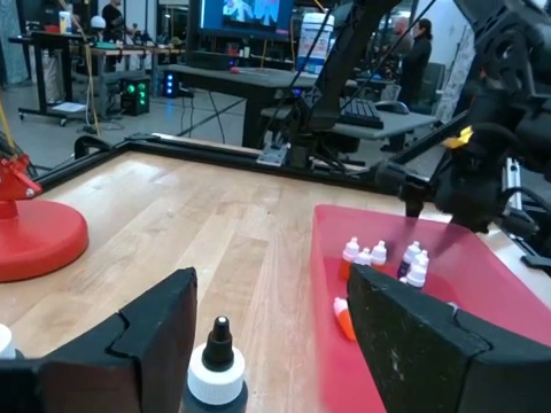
Question for the scene: gripper goes 0.6 m ahead in its facing direction — is the white cap near x=350, y=254 still beyond it?
A) No
B) Yes
A)
With respect to the gripper, is the white cap near x=350, y=254 located on the left or on the right?
A) right
B) left
A)
